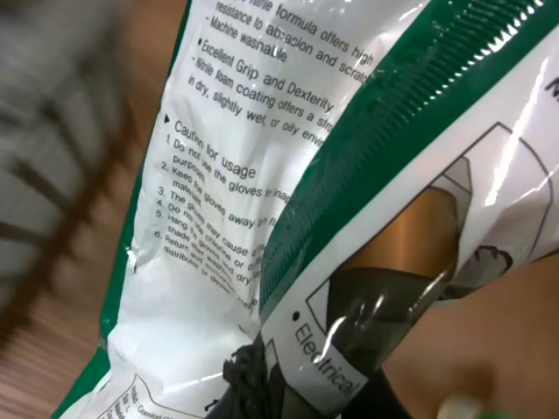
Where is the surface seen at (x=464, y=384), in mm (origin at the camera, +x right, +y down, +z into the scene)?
(256, 243, 499)

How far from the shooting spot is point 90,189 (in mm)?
422

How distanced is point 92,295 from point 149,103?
22.3cm

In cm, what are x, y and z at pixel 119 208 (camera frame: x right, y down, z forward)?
(-17.3, -0.1, 42.7)

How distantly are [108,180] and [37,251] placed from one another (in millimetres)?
97

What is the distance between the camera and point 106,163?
43.2 centimetres

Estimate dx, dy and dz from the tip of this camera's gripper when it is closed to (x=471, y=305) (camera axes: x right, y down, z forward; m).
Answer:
(0.271, 0.106, 0.430)

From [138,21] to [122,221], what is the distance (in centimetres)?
24.4

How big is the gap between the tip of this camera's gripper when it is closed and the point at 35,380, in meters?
0.395

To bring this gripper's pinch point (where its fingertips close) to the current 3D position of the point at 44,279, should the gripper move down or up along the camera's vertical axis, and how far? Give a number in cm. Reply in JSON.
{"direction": "down", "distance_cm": 3.6}

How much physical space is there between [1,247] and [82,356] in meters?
0.129

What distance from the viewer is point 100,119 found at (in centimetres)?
41.9

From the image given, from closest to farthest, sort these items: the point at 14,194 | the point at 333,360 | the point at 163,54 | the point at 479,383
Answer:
the point at 333,360
the point at 14,194
the point at 163,54
the point at 479,383

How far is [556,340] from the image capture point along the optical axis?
55.5 cm

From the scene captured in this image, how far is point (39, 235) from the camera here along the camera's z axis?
0.387 meters

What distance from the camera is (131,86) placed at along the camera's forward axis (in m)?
0.454

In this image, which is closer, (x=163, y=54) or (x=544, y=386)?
(x=163, y=54)

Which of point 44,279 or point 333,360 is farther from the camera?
point 44,279

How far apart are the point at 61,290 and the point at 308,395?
0.407 meters

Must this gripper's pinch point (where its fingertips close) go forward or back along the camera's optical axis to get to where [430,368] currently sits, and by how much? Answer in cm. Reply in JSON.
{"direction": "forward", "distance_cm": 39.5}

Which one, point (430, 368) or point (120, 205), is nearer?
point (120, 205)

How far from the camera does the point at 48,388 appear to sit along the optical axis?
0.382 m

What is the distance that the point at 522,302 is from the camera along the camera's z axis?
0.550 metres

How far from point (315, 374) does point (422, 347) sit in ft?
1.599

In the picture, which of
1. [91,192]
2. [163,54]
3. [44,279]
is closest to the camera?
[44,279]

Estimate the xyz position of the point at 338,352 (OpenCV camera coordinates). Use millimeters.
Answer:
(10, 25, 66)

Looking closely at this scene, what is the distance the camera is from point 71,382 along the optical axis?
0.388 m
